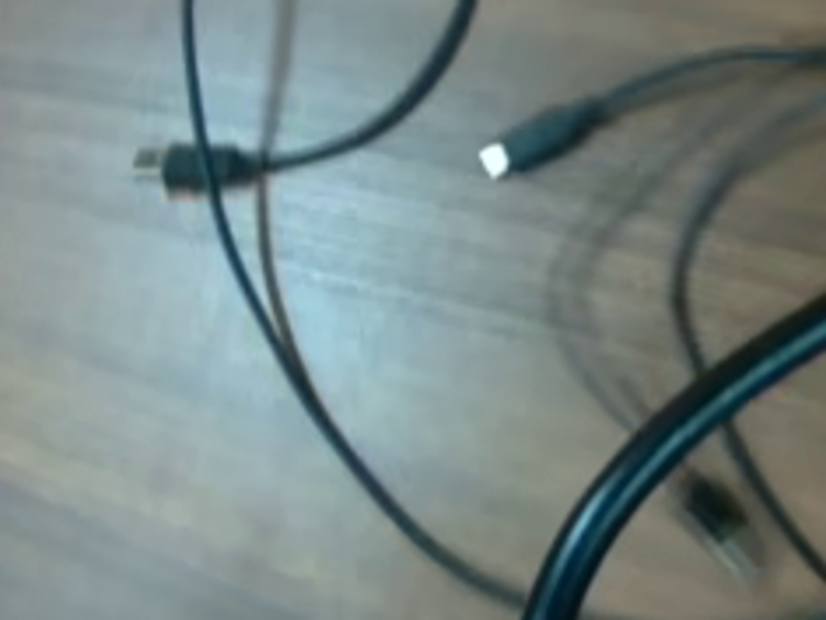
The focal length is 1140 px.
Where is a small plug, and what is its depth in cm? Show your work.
Location: (551, 131)
Edge pixels: (484, 168), (599, 110)
Apparent size = √((599 − 484)² + (168 − 110)²) = 129 px
Actual size ≈ 4.2 cm
Distance from the camera = focal length × actual size ÷ apparent size = 1140 × 4.2 ÷ 129 = 37.1 cm
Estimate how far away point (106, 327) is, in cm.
40.9
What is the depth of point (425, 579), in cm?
35.5
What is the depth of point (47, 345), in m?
0.414
